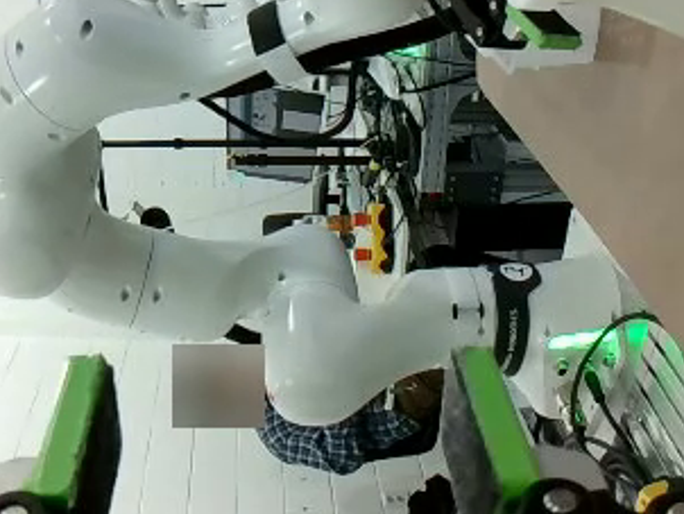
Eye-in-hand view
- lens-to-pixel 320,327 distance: 80.5 centimetres
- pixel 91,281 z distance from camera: 79.5 centimetres
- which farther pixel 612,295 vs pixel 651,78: Pixel 612,295
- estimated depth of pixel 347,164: 272.9 centimetres
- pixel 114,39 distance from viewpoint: 62.2 centimetres
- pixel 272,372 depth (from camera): 80.4 centimetres
